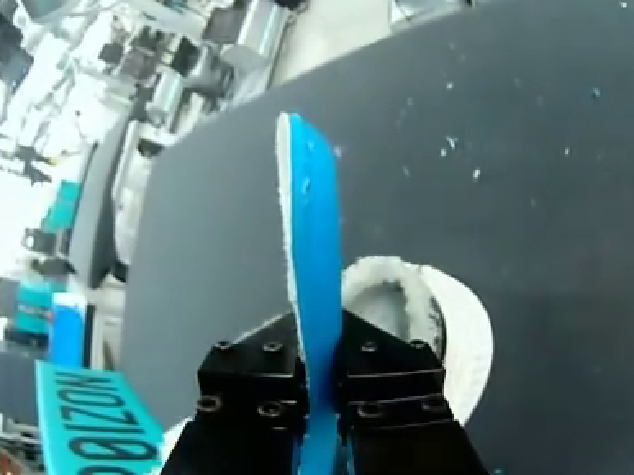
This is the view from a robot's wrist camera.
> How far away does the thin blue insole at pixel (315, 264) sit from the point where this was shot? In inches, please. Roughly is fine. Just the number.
4
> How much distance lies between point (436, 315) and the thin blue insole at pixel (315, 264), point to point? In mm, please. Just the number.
50
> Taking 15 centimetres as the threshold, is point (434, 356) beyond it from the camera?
No.
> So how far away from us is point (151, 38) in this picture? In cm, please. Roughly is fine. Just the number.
300
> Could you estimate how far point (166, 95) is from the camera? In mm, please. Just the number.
2635
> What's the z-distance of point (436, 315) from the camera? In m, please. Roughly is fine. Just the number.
0.11
